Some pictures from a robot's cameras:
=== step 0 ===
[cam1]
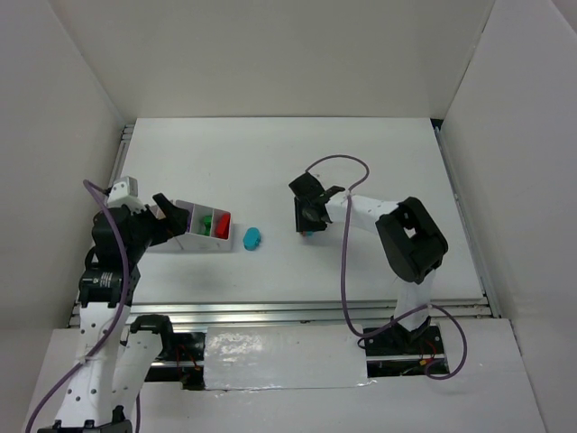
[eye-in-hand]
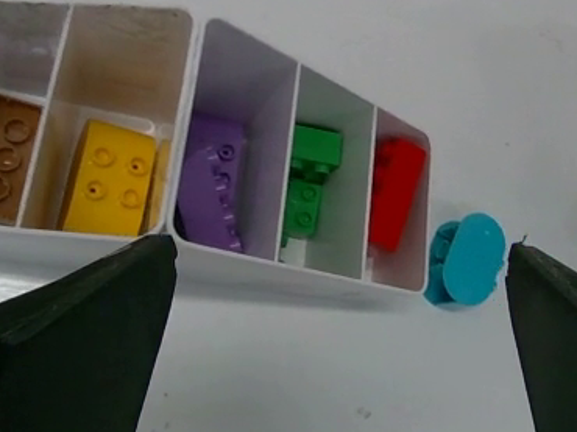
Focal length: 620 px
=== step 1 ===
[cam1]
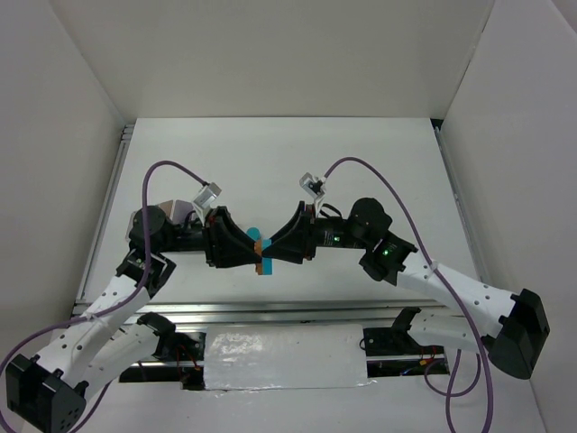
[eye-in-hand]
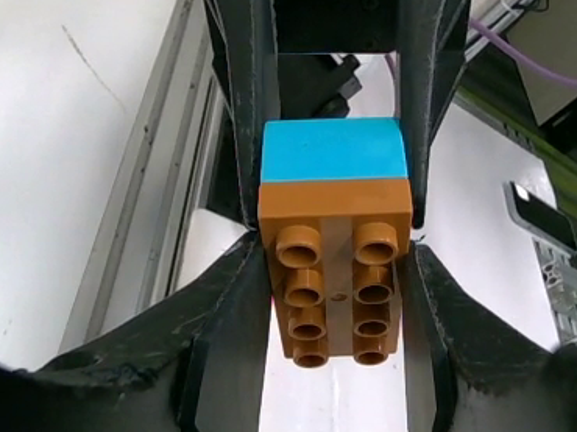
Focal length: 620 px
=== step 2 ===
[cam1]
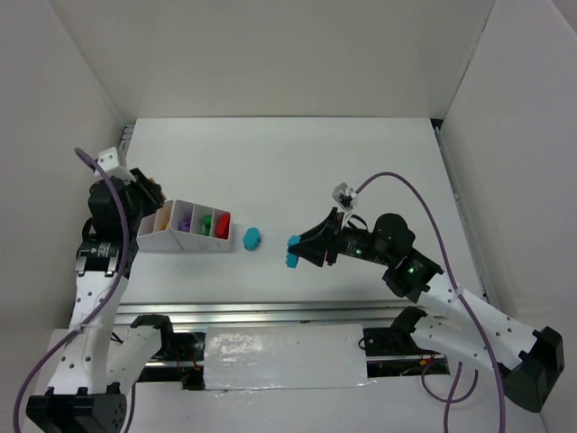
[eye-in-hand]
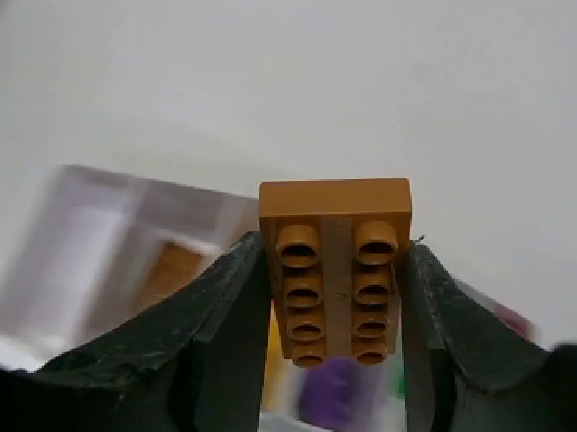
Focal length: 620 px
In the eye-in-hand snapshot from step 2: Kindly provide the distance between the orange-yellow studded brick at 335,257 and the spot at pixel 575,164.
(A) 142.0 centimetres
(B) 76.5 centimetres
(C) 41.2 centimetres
C
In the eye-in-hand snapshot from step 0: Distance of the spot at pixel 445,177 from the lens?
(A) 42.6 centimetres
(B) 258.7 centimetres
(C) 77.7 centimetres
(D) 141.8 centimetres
A
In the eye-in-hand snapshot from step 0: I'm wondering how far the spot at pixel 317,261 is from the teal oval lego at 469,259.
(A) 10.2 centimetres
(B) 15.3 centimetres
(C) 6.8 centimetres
A
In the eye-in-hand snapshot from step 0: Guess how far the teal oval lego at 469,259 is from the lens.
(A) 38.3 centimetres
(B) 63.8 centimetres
A
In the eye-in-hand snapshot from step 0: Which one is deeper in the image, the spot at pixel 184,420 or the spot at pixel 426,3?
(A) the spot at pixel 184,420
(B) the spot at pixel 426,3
B
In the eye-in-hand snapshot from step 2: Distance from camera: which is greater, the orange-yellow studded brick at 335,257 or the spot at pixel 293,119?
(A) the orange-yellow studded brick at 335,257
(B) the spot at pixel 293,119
B
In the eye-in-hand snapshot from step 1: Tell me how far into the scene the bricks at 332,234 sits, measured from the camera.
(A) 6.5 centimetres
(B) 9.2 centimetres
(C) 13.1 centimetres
C
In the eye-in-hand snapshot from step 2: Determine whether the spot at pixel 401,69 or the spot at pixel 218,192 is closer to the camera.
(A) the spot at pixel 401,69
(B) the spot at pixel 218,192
B
